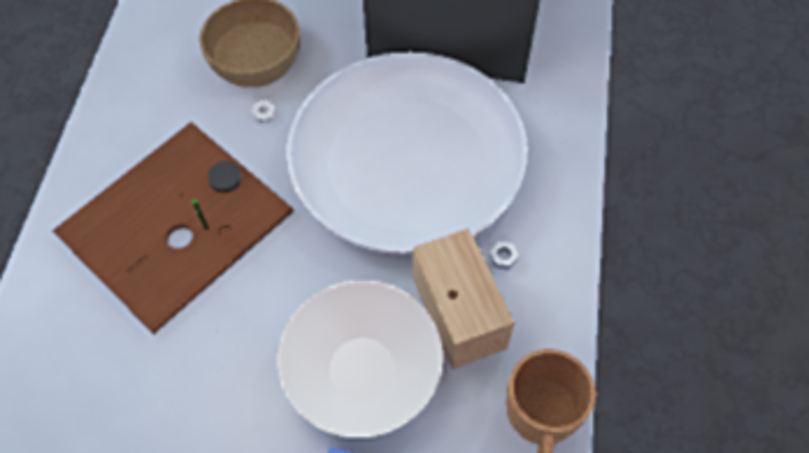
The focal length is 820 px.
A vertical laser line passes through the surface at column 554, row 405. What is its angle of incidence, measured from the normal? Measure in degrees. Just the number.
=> 0
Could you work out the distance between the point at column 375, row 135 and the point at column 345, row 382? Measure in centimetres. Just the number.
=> 30.4
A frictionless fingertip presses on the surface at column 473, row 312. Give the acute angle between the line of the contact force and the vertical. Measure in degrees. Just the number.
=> 0
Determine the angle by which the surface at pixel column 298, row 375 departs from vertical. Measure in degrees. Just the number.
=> 48
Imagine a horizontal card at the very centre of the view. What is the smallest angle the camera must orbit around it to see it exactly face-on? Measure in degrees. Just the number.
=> 29
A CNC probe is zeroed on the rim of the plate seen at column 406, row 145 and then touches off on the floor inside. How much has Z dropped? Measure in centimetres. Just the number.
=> 3.2
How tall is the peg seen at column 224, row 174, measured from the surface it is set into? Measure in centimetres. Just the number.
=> 1.0
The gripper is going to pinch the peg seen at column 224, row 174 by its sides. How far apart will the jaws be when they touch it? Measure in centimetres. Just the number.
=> 3.8
